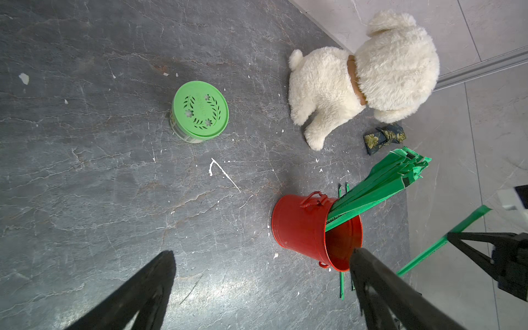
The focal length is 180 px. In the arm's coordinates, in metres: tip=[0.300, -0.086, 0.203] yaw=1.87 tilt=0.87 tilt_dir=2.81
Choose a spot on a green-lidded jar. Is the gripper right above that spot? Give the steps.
Green-lidded jar: pixel (200, 110)
Spot straight below the gripper: (183, 222)
Offset right in the picture: about -0.001 m
Offset up in the picture: about 0.128 m
Picture right, in the arm's axes = (cos(yaw), sin(yaw)) = (cos(1.87), sin(1.87)) = (-0.295, 0.956)
Picture up, in the arm's axes = (-sin(yaw), cos(yaw)) = (-0.956, -0.295)
Move = offset right * picture right + offset up * picture up = -0.001 * (-0.295, 0.956) + 0.128 * (-0.956, -0.295) = (-0.122, -0.039) m
New position = tip + move = (0.300, -0.086) + (-0.122, -0.039) = (0.178, -0.125) m
Length of the move = sqrt((-0.122)^2 + (-0.039)^2) = 0.128 m
Lined up (within 0.02 m)? 0.128 >= 0.02, so no
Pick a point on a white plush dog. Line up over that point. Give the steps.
White plush dog: pixel (391, 73)
Spot straight below the gripper: (183, 222)
Offset right in the picture: about 0.233 m
Offset up in the picture: about 0.194 m
Picture right, in the arm's axes = (cos(yaw), sin(yaw)) = (cos(1.87), sin(1.87)) = (-0.295, 0.956)
Picture up, in the arm's axes = (-sin(yaw), cos(yaw)) = (-0.956, -0.295)
Move = offset right * picture right + offset up * picture up = 0.233 * (-0.295, 0.956) + 0.194 * (-0.956, -0.295) = (-0.254, 0.166) m
New position = tip + move = (0.300, -0.086) + (-0.254, 0.166) = (0.046, 0.080) m
Length of the move = sqrt((-0.254)^2 + 0.166^2) = 0.303 m
Lined up already (within 0.02 m)? 0.303 >= 0.02, so no
